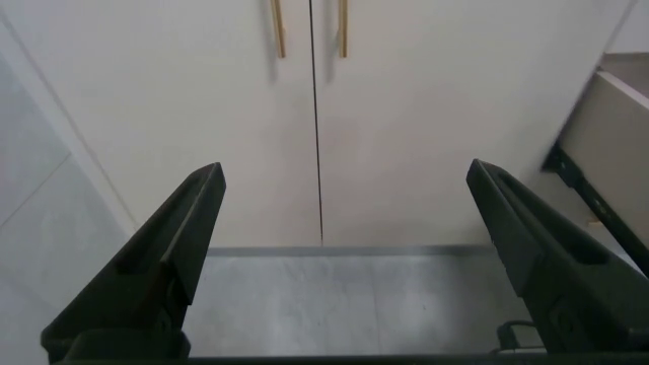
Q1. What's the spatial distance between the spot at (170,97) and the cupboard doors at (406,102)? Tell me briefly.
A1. Somewhere around 34.1 centimetres.

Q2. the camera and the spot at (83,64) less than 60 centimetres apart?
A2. Yep

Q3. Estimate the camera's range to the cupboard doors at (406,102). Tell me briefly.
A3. Roughly 47.8 centimetres from the viewpoint.

